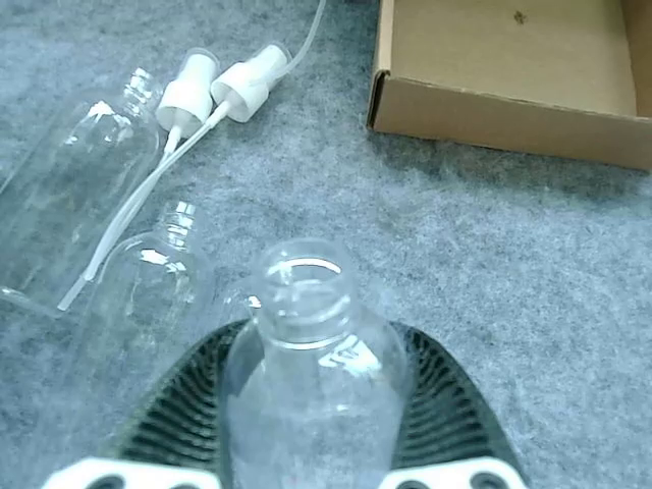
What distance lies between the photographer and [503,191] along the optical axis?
0.229 meters

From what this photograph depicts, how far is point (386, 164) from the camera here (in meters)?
0.229

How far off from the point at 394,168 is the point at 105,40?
0.167 meters

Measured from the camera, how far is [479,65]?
0.256 metres

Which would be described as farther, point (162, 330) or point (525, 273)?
point (525, 273)

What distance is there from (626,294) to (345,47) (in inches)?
7.47

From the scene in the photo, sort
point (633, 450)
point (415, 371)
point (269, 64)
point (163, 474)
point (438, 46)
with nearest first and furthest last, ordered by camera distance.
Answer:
point (163, 474) → point (415, 371) → point (633, 450) → point (269, 64) → point (438, 46)

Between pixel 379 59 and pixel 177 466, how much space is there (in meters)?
0.173

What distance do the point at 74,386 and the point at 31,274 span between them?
53 mm

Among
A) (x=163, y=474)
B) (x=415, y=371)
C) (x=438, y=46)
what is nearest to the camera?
(x=163, y=474)

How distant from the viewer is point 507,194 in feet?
0.750

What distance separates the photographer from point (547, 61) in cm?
26.1

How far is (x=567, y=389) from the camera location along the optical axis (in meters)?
0.195

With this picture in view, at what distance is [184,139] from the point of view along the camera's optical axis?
0.730ft

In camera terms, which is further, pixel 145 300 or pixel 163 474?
pixel 145 300

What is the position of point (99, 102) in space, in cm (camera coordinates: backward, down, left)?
(-22.9, -7.1, 11.8)

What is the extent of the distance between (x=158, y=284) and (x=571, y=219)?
196mm

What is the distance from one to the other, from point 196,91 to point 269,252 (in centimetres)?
8.5

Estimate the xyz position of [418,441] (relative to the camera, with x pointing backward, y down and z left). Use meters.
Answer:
(-0.088, 0.038, -0.015)

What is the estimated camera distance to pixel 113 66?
0.780 feet

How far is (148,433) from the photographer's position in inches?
3.31

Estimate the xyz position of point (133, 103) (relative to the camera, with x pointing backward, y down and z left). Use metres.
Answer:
(-0.231, -0.071, 0.102)

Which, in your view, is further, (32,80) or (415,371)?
(32,80)
